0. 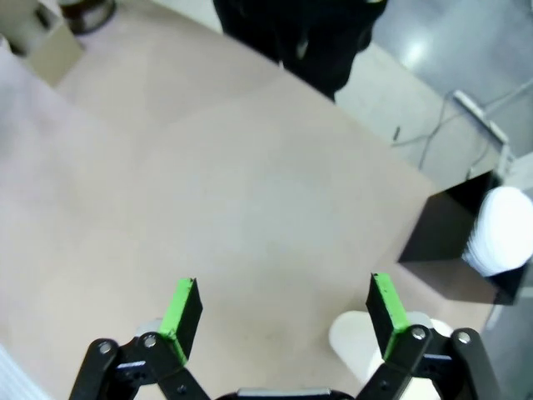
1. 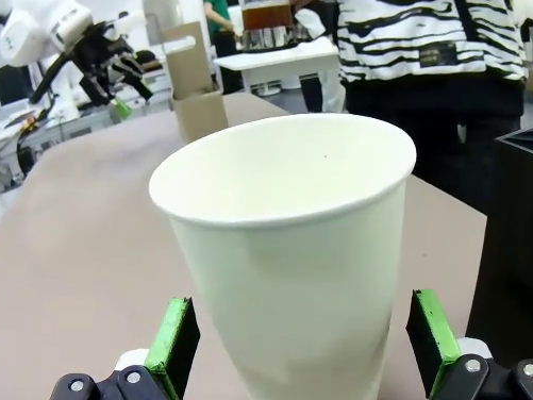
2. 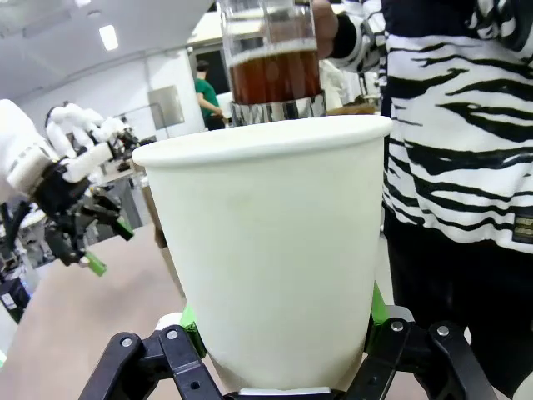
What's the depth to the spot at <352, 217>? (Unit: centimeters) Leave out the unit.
7.3
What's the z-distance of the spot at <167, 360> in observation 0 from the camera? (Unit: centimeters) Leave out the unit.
8.4
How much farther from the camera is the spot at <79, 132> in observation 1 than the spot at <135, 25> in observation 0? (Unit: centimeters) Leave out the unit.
169.5
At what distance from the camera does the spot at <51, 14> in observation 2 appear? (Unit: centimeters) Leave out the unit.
193.5
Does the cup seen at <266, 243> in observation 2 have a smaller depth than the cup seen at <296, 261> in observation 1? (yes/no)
yes
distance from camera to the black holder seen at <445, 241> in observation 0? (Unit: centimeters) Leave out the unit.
29.9
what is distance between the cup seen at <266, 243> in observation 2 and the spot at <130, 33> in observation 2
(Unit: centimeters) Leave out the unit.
482.2
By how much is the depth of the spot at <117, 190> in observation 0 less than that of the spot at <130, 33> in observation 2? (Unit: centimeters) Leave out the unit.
328.6
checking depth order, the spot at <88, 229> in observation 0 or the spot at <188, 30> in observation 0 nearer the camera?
spot at <88, 229> in observation 0
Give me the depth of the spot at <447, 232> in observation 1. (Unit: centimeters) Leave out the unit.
33.7
